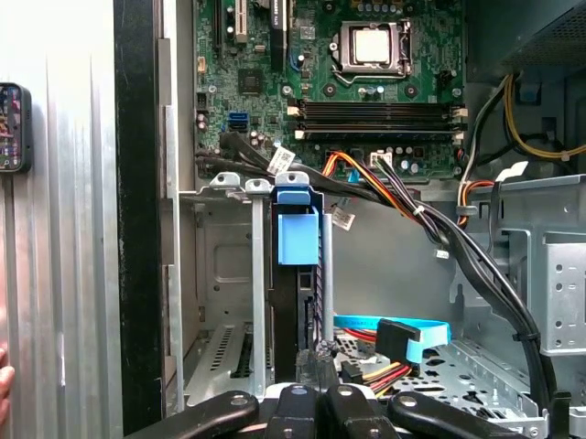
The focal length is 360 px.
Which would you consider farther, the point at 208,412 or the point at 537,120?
the point at 537,120

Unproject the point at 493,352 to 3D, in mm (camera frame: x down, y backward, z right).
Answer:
(107, -297, 166)

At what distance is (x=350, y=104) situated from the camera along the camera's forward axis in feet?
1.051

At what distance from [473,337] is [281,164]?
23.4 centimetres

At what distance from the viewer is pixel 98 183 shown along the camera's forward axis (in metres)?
0.331

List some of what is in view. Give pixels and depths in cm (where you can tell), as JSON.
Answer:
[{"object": "light blue flat cable", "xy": [434, 335]}, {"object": "metal cage", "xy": [230, 275], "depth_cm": 33.8}]

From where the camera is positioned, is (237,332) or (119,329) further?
(237,332)

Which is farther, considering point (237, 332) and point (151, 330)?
point (237, 332)

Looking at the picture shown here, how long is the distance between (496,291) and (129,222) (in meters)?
0.220

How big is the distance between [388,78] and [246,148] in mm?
155

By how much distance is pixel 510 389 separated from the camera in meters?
0.225

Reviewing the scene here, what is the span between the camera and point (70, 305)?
1.094ft

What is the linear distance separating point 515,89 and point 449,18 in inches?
3.69

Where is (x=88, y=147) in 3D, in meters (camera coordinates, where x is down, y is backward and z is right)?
(-0.070, -0.330, -0.188)

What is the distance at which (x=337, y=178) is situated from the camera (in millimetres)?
304

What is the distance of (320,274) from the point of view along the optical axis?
197 mm

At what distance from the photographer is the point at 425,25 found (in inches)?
12.97

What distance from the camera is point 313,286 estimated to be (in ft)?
0.634
